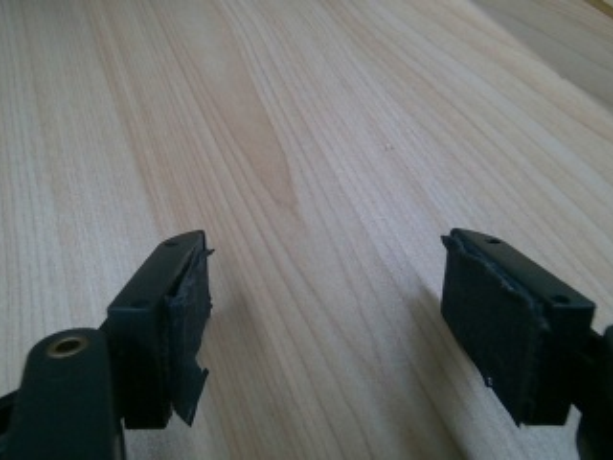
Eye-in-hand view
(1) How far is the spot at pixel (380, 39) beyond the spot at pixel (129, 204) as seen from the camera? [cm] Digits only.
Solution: 4.1
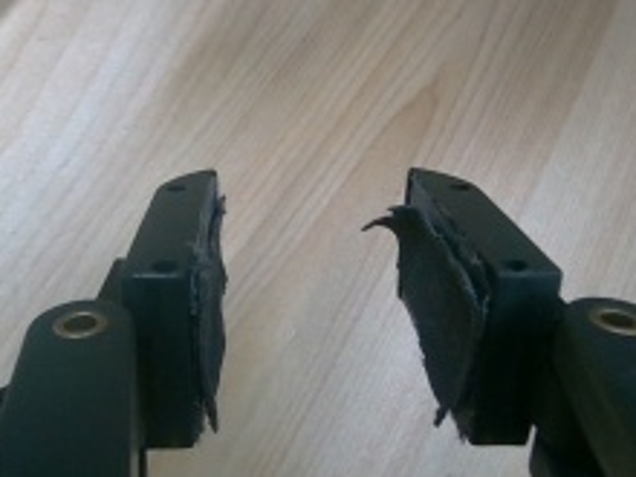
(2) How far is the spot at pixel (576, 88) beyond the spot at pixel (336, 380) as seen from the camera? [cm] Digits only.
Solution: 4.3
